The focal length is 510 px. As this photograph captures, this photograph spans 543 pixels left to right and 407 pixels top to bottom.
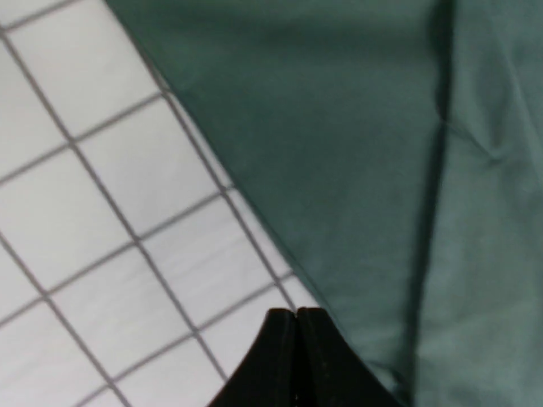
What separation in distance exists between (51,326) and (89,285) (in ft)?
0.074

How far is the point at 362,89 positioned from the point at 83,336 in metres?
0.156

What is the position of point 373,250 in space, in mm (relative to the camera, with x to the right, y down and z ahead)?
(47, 22, 238)

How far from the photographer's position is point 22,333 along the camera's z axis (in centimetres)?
20.8

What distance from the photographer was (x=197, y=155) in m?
0.210

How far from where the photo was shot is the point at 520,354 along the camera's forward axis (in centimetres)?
26.1

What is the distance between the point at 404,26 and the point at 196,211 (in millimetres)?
118

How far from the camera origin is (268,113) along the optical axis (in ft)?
0.701

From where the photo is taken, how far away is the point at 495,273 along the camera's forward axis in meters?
0.252

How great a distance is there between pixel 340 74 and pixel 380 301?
0.107 meters

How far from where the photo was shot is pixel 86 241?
20.8 cm

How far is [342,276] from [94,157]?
11.9cm

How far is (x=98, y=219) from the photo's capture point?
20.8cm

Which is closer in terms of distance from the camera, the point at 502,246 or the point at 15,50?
the point at 15,50

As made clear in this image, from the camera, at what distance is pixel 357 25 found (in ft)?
0.707

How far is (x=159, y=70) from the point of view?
0.669 feet

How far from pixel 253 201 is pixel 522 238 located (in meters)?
0.137

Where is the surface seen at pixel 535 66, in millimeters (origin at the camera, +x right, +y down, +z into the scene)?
(123, -64, 239)

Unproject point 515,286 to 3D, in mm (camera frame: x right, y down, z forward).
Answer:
(122, 42, 255)
